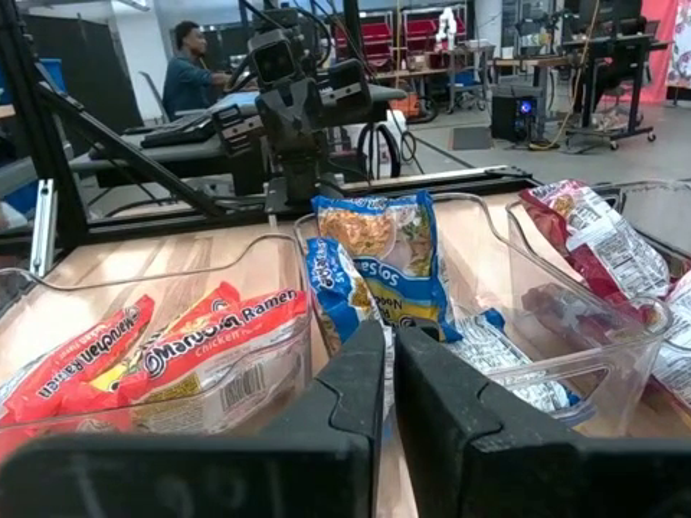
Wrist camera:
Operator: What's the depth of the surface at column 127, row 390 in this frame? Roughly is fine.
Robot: Around 0.23 m.
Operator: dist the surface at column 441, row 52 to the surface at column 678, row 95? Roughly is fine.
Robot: Around 2.28 m.
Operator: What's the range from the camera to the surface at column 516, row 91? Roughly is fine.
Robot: Around 3.80 m.
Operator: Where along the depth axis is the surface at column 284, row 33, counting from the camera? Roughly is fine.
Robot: Around 0.54 m.
